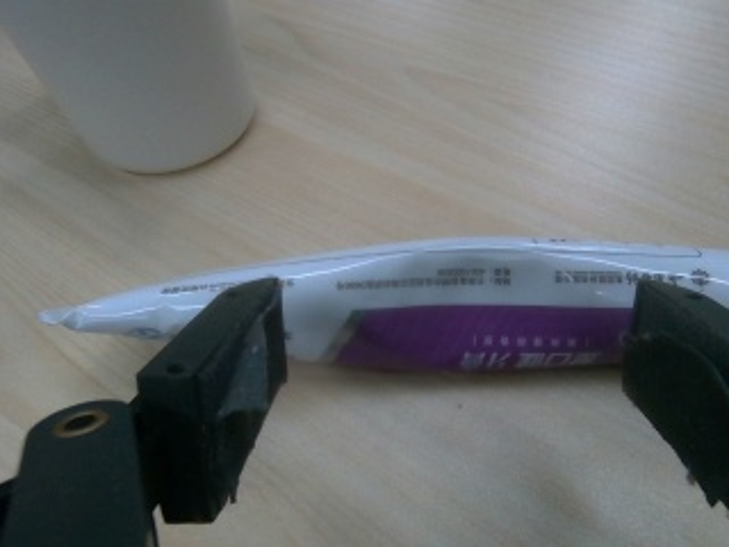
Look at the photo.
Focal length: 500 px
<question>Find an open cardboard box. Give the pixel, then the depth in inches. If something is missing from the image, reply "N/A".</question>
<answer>N/A</answer>
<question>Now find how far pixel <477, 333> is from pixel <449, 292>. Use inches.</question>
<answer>0.5 in</answer>
